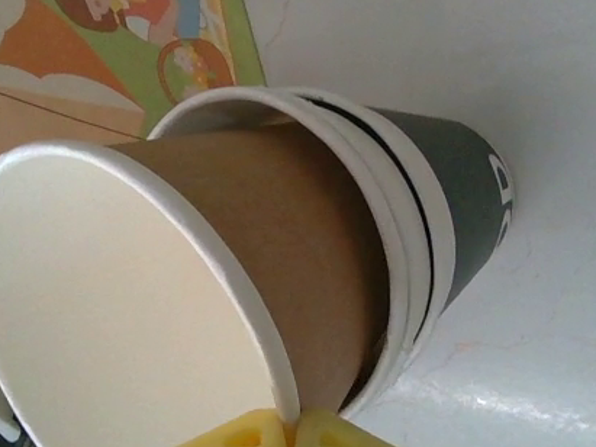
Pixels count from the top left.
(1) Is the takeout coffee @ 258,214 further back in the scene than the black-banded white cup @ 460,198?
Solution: No
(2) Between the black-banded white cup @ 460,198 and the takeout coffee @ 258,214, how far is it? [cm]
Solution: 7.8 cm
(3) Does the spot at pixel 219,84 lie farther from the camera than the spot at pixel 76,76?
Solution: Yes
